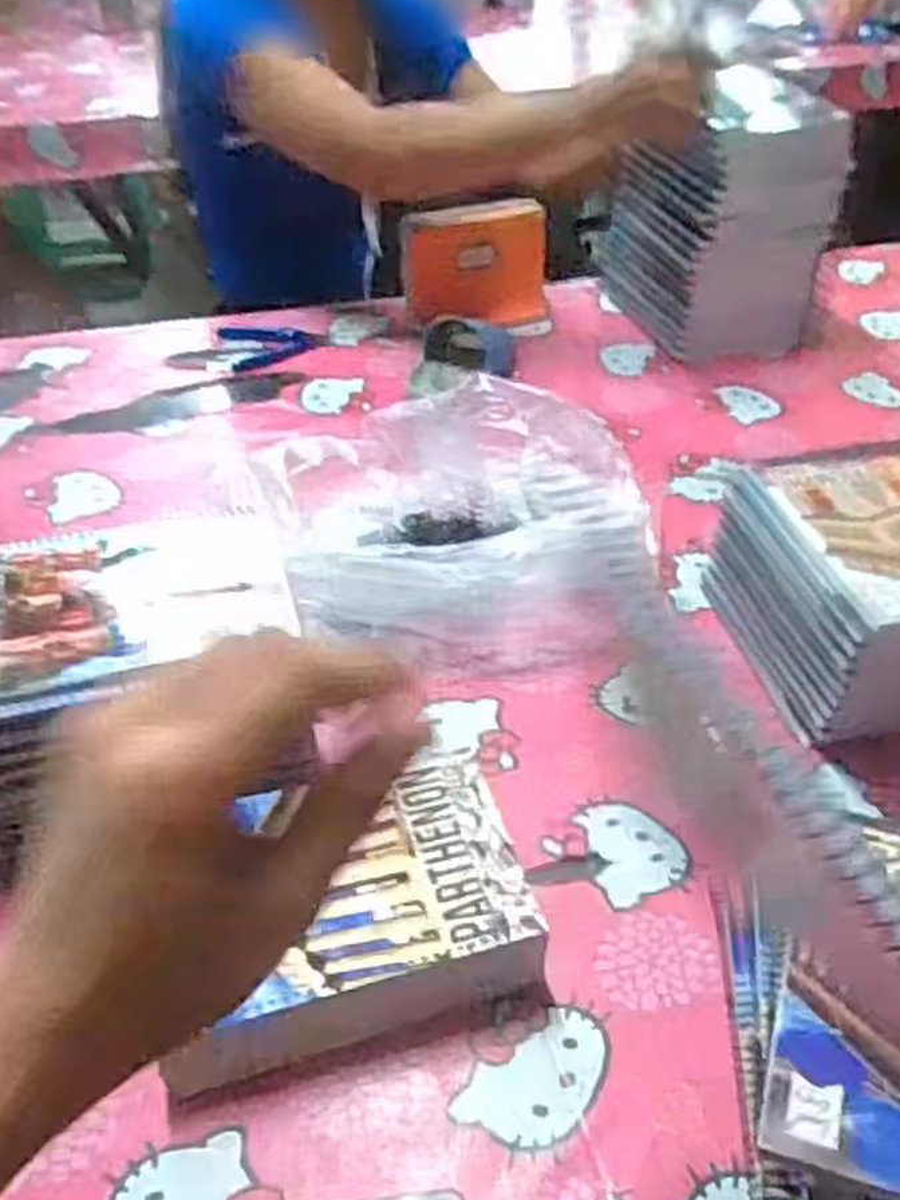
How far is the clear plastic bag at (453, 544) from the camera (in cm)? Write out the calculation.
Edges: (263, 508), (648, 508)
Real size ≈ 28.7 cm
Size in the image = 648 - 263 = 385 px
Focal length ≈ 1050 px
Depth = focal length * real size / size in the image = 1050 * 28.7 / 385 = 78.3 cm
